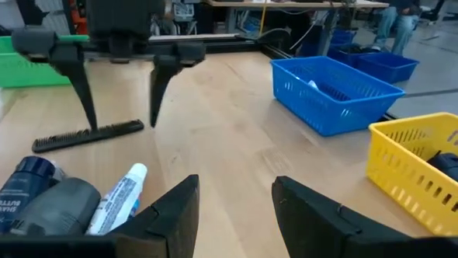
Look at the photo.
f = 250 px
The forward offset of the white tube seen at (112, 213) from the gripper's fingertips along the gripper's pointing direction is 6.6 cm.
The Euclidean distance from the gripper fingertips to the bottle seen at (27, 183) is 19.3 cm.
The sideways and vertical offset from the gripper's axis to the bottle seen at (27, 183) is 16.5 cm to the left and 4.9 cm down.
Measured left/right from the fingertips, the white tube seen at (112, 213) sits 8.8 cm to the left.
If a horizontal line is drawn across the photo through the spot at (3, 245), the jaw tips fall above it.
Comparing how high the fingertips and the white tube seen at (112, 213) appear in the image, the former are higher.
